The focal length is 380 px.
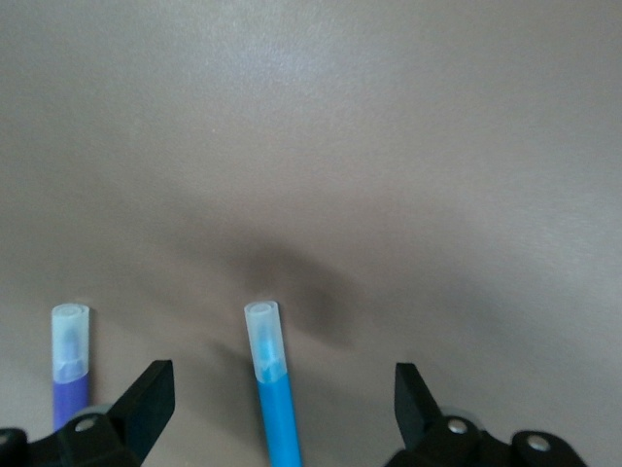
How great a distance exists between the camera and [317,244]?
17.1cm

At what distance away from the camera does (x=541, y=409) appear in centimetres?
18.1

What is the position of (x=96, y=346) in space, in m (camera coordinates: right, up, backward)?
(-0.111, -0.057, -0.191)

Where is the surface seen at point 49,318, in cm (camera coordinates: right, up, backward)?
(-13.4, -4.2, -18.9)

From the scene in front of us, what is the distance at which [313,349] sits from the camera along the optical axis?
0.18 meters

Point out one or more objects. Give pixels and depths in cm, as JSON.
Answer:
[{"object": "blue marker", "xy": [271, 382], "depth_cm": 17.6}]

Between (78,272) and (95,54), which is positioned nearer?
(95,54)

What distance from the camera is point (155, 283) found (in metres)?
0.18

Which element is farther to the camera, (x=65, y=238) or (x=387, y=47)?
(x=65, y=238)

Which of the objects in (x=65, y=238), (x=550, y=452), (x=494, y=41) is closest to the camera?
(x=550, y=452)

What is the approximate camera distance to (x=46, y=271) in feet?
0.60

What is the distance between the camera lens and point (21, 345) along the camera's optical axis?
7.62 inches

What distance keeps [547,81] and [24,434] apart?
0.22m

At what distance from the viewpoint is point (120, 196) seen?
173mm

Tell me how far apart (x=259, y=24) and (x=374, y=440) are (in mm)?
202

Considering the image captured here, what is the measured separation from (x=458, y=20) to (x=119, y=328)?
0.21 metres

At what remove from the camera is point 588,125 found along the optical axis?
15.2cm

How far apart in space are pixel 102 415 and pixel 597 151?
0.20 meters
